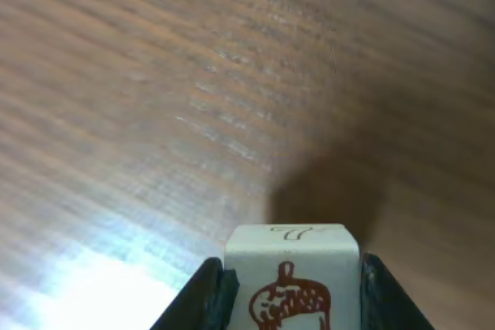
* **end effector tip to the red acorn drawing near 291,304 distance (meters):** 0.004
